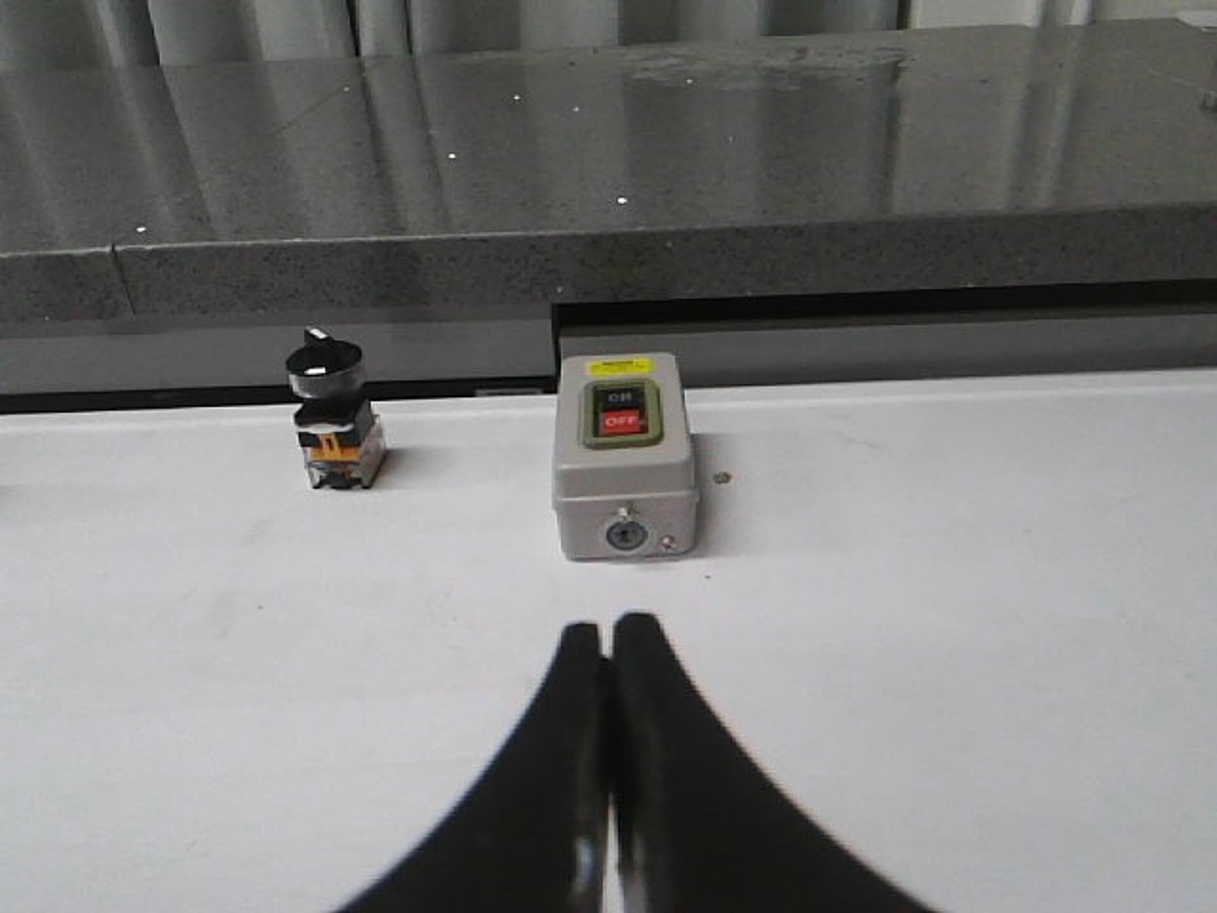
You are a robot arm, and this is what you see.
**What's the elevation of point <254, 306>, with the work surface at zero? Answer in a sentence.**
It's 6.3 cm up.

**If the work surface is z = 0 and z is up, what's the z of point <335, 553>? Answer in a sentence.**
Its height is 0.0 cm.

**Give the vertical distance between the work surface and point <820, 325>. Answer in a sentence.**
It's 3.3 cm up.

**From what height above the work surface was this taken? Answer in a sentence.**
The camera is at 23.8 cm.

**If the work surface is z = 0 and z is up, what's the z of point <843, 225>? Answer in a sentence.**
Its height is 9.0 cm.

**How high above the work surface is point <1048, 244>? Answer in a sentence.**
Its height is 7.5 cm.

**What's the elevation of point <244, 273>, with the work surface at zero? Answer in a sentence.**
It's 8.1 cm up.

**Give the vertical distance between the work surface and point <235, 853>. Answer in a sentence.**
Its height is 0.0 cm.

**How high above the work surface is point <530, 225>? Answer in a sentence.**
Its height is 9.4 cm.

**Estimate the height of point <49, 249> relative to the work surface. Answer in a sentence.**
It's 9.7 cm up.

